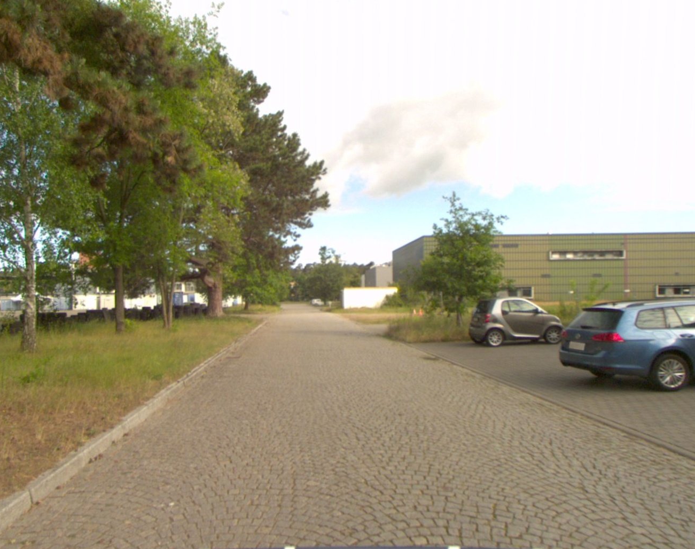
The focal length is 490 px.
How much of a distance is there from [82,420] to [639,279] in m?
82.9

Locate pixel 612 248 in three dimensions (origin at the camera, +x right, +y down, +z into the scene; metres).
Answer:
(37.17, -3.48, 75.15)

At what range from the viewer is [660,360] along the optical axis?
836 centimetres

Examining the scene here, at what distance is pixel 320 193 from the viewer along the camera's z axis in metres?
27.4

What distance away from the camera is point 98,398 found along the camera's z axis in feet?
21.0

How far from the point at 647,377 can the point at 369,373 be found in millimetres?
5117

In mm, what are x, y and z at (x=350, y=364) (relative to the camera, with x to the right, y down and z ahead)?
(-1, 2293, 12269)

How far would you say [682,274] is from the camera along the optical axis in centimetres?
7630

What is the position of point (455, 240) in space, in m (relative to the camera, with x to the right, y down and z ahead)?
(4.17, -1.34, 20.37)

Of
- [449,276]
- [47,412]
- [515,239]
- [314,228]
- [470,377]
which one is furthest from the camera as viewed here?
[515,239]

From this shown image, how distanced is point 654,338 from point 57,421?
8.92 metres

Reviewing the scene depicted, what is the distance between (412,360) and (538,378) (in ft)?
12.3

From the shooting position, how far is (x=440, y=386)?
953cm

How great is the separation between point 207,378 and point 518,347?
414 inches

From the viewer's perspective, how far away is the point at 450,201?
20275 mm

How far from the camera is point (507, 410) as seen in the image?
25.2 ft

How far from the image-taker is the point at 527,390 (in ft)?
31.5

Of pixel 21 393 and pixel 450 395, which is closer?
pixel 21 393

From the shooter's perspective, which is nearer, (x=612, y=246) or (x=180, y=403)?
(x=180, y=403)

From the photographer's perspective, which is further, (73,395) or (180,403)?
(180,403)

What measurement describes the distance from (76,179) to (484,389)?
7.81m

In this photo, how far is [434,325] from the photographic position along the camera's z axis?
22515mm

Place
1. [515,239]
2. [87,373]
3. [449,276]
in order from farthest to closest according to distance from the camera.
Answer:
[515,239] > [449,276] > [87,373]
